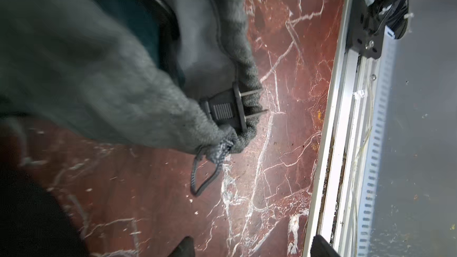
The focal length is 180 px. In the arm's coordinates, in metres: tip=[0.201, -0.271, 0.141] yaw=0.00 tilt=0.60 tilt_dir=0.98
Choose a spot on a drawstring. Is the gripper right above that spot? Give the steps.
Drawstring: pixel (204, 177)
Going straight down, the gripper lands at: (215, 189)
Gap right in the image ≈ -0.012 m
Gap up in the image ≈ 0.015 m
Image right, in the arm's axes = (cos(yaw), sin(yaw)) = (cos(0.00), sin(0.00)) = (1.000, 0.000)
Image up, in the arm's axes = (-sin(yaw), cos(yaw)) = (0.000, 1.000)
Move = gap right × image right + gap up × image up = -0.012 × (1.000, 0.000) + 0.015 × (0.000, 1.000) = (-0.012, 0.015) m
New position = tip + move = (0.201, -0.271) + (-0.012, 0.015) = (0.189, -0.256) m
Length of the move = √((-0.012)² + 0.015²) = 0.019 m
Lined up (within 0.02 m)? 0.019 < 0.02, so yes
